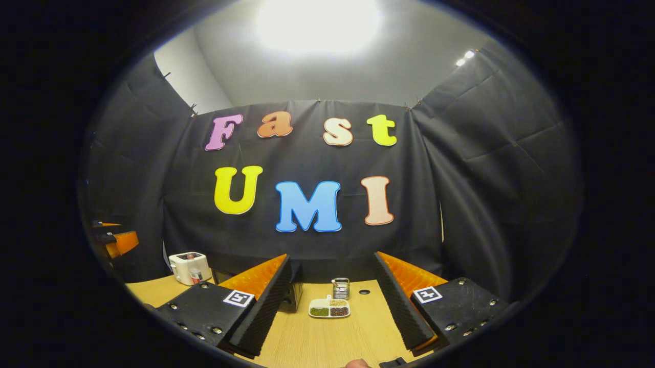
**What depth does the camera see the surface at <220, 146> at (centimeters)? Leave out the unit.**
84.4

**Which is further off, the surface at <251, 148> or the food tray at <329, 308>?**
surface at <251, 148>

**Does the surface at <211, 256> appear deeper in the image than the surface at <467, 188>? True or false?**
true

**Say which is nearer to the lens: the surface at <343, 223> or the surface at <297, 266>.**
surface at <297, 266>

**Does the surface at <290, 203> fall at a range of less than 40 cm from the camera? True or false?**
false

